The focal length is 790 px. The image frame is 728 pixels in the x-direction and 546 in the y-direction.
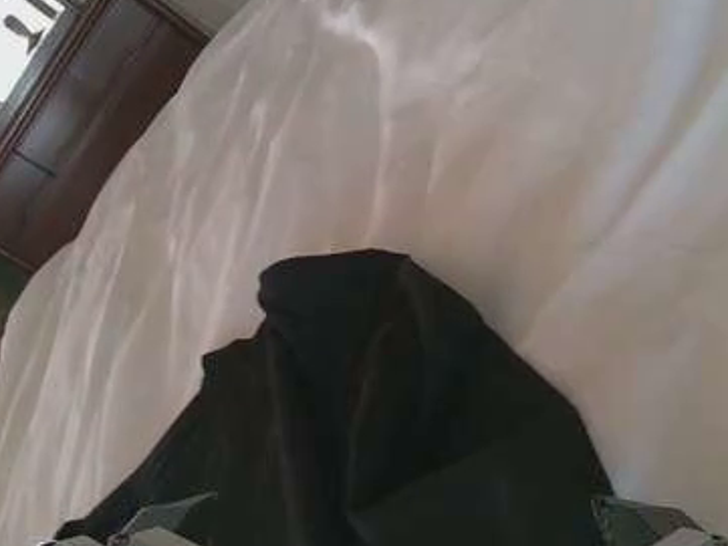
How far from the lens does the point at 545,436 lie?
23.5 centimetres

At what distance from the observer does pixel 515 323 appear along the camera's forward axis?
299 millimetres

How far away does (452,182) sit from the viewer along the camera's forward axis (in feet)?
1.315

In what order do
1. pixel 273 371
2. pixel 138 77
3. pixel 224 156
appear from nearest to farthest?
pixel 273 371, pixel 224 156, pixel 138 77

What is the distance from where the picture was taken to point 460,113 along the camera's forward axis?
43.7 cm

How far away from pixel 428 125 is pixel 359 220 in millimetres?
69

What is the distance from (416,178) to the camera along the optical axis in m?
0.451

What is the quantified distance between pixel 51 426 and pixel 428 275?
1.866ft

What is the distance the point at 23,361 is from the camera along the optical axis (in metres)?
1.186

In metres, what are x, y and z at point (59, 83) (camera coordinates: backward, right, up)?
(-2.785, -1.055, 0.655)

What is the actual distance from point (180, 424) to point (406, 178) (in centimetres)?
20.4

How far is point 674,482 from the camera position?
0.207 metres

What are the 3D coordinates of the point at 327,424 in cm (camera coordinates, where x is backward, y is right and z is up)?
(-34.4, -1.6, -6.7)

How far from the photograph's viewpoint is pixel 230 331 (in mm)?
523

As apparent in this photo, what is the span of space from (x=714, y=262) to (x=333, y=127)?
1.291ft

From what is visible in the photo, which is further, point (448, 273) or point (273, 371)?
point (273, 371)

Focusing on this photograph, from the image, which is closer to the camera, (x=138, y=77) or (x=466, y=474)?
(x=466, y=474)

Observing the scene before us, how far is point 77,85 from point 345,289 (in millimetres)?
2677

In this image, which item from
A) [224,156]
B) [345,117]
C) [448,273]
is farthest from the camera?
[224,156]

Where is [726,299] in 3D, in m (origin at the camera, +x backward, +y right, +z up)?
(-0.226, 0.105, -0.008)

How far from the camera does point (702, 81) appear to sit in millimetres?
281

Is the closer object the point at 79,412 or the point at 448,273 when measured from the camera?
the point at 448,273

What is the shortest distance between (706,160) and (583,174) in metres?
0.056
